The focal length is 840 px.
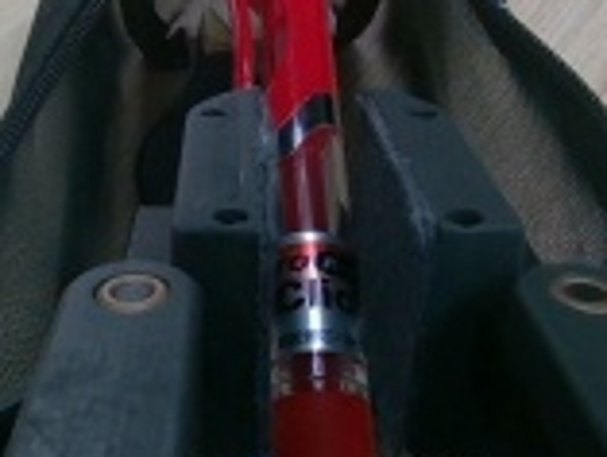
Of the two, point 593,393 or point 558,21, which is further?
point 558,21

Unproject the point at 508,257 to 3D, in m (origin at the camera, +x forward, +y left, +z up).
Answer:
(0.077, -0.018, -0.002)

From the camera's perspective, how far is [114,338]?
6.7 centimetres

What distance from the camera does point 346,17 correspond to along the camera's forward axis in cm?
19.1

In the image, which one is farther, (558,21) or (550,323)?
(558,21)

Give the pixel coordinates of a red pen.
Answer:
(291, 152)

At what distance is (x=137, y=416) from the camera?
60 mm

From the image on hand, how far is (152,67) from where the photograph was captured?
0.200 m

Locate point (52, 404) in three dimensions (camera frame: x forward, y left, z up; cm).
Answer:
(6.0, 1.8, -1.3)

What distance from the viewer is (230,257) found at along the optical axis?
0.077m

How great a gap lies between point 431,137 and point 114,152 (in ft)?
0.372

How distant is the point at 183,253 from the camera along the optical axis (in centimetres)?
7.7

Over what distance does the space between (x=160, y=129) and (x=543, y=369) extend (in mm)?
126

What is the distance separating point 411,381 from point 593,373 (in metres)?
0.020

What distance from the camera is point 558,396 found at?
6.6 centimetres

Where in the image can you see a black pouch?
[554,152]

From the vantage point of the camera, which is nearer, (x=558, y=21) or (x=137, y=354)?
(x=137, y=354)

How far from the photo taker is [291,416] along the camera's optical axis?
0.304ft
